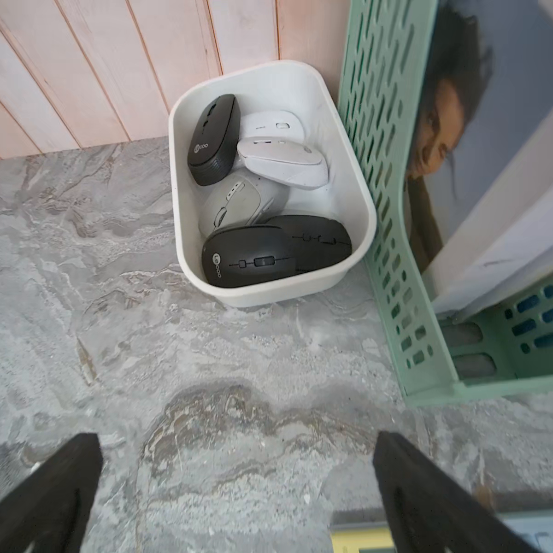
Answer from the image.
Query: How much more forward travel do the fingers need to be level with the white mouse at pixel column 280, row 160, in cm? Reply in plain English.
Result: The approach-axis offset between the TCP and the white mouse at pixel column 280, row 160 is 25.2 centimetres.
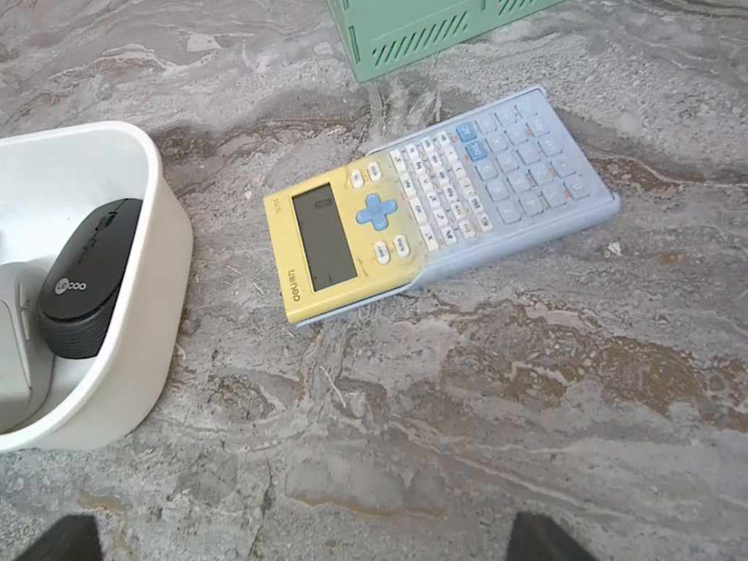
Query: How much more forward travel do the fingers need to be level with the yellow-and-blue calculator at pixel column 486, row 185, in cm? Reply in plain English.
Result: The approach-axis offset between the TCP and the yellow-and-blue calculator at pixel column 486, row 185 is 17.3 centimetres.
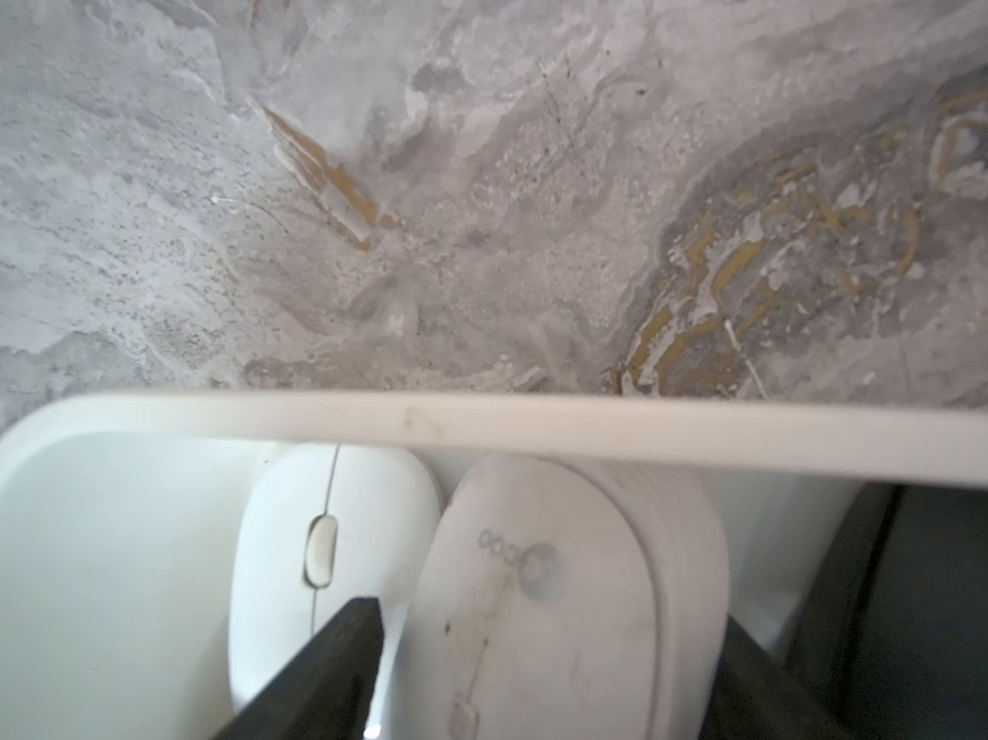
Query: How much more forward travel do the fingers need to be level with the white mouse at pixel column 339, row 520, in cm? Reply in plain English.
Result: The approach-axis offset between the TCP and the white mouse at pixel column 339, row 520 is 1.6 centimetres.
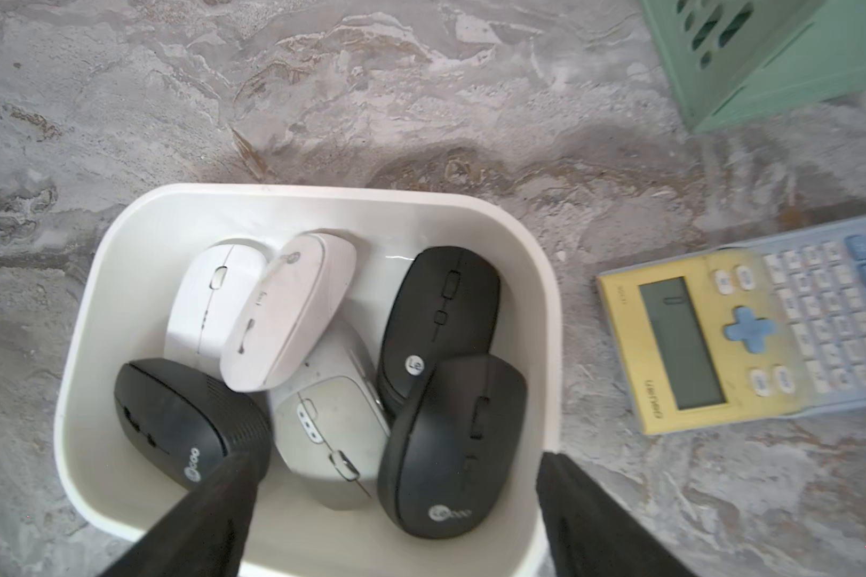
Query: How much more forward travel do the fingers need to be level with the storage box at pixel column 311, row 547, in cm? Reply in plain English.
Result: The approach-axis offset between the TCP and the storage box at pixel column 311, row 547 is 3.5 centimetres.
